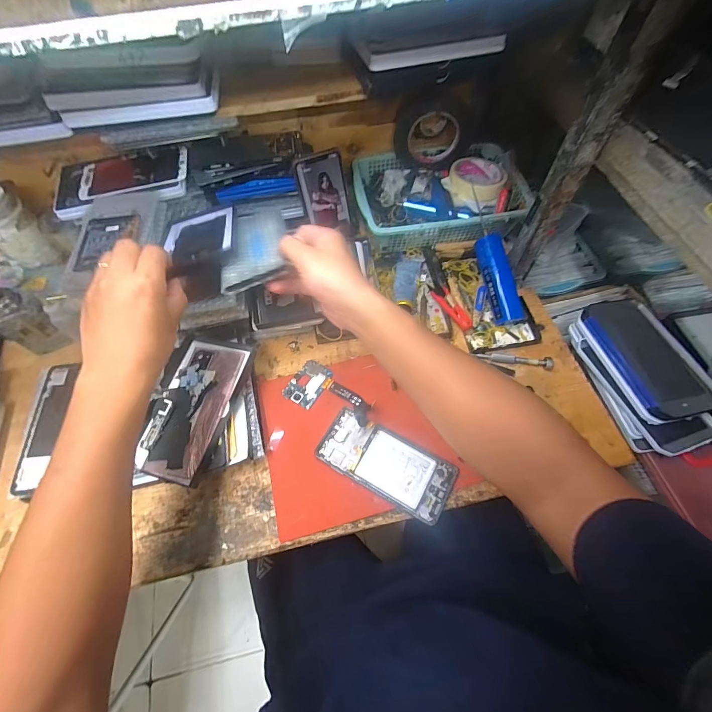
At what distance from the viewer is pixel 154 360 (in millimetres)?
325

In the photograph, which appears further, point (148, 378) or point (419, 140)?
point (419, 140)

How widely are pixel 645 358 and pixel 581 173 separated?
0.241 m

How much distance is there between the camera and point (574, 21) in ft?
1.343

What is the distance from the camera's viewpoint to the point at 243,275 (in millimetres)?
386

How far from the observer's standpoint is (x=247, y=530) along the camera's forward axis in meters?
0.404

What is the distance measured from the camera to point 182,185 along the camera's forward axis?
50.8cm

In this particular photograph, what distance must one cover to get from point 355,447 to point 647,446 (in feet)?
1.182

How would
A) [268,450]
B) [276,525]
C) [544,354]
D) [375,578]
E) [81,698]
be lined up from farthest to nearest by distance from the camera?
[375,578]
[544,354]
[268,450]
[276,525]
[81,698]

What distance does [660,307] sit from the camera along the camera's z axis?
59.9cm

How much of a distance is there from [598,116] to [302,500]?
511 millimetres

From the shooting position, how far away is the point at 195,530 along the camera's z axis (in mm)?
405

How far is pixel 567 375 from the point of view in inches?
18.94

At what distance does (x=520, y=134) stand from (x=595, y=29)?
0.506ft

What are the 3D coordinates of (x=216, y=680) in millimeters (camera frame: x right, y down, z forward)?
(-339, 789, 859)

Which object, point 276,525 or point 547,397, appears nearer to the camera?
point 276,525

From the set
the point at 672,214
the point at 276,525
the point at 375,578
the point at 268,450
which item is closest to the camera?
the point at 672,214

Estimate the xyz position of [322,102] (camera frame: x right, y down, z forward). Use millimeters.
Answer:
(-45, -339, 471)

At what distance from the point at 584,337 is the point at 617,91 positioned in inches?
11.39

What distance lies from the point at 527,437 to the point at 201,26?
15.30 inches

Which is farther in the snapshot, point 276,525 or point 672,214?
point 276,525

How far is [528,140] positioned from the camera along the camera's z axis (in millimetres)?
534

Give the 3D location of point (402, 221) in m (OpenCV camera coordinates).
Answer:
(0.080, -0.231, 0.608)
